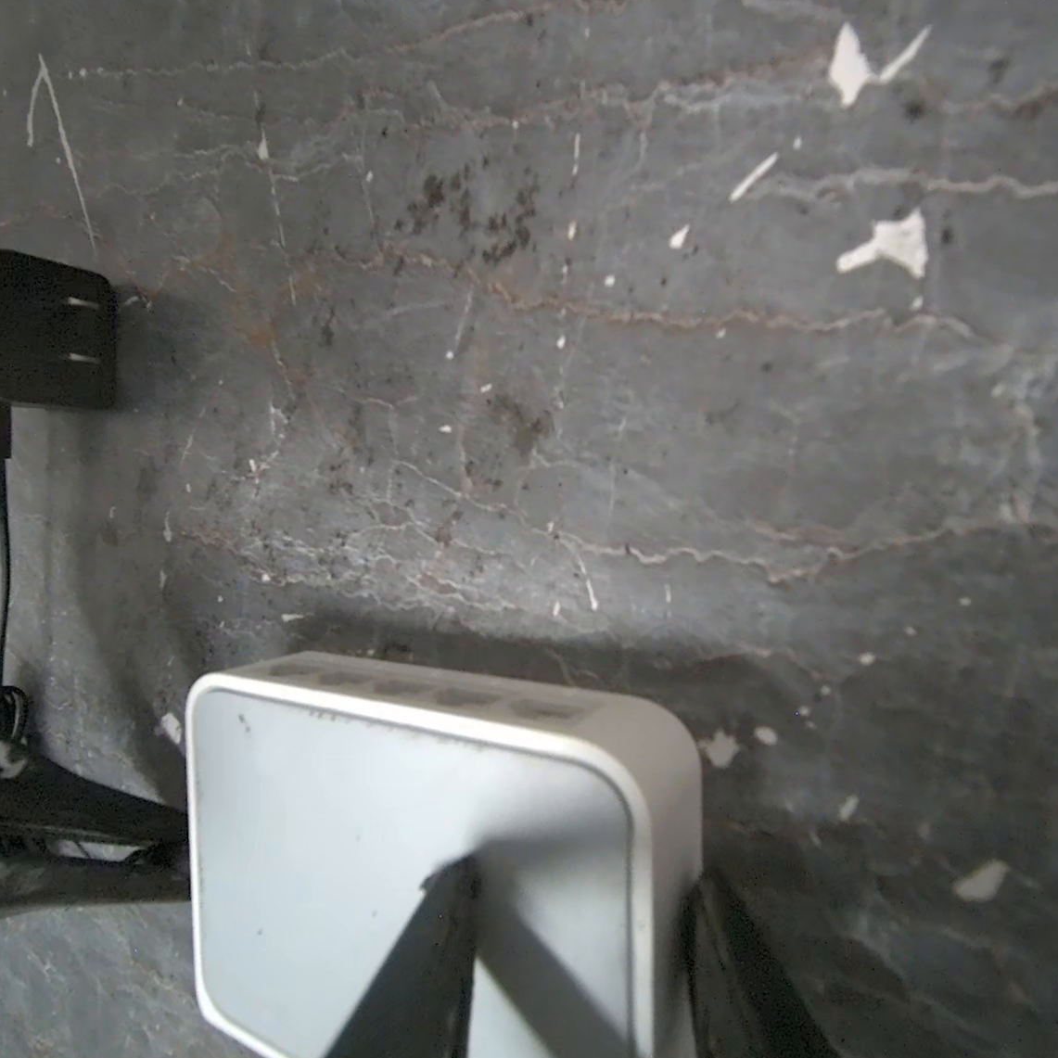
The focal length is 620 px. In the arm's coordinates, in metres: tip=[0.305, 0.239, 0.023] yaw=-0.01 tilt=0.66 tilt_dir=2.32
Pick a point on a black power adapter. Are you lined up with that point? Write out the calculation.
Black power adapter: pixel (21, 326)
Where the gripper would land if it went straight down: (580, 895)
Gap right in the image ≈ -0.154 m
Gap up in the image ≈ 0.101 m
Image right, in the arm's axes = (cos(yaw), sin(yaw)) = (cos(-0.01), sin(-0.01)) = (1.000, -0.010)
Image up, in the arm's axes = (-sin(yaw), cos(yaw)) = (0.010, 1.000)
Move = gap right × image right + gap up × image up = -0.154 × (1.000, -0.010) + 0.101 × (0.010, 1.000) = (-0.153, 0.103) m
Goal = tip + move = (0.305, 0.239) + (-0.153, 0.103) = (0.152, 0.342) m
Distance to move = √((-0.153)² + 0.103²) = 0.184 m
Lined up (within 0.02 m)? 0.184 ≥ 0.02, so no
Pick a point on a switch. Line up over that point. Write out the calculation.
Switch: pixel (406, 827)
Where the gripper would land if it went straight down: (580, 895)
Gap right in the image ≈ -0.027 m
Gap up in the image ≈ 0.008 m
Image right, in the arm's axes = (cos(yaw), sin(yaw)) = (cos(-0.01), sin(-0.01)) = (1.000, -0.010)
Image up, in the arm's axes = (-sin(yaw), cos(yaw)) = (0.010, 1.000)
Move = gap right × image right + gap up × image up = -0.027 × (1.000, -0.010) + 0.008 × (0.010, 1.000) = (-0.027, 0.008) m
Goal = tip + move = (0.305, 0.239) + (-0.027, 0.008) = (0.278, 0.247) m
Distance to move = √((-0.027)² + 0.008²) = 0.028 m
Lined up to begin with (within 0.02 m)? 0.028 ≥ 0.02, so no
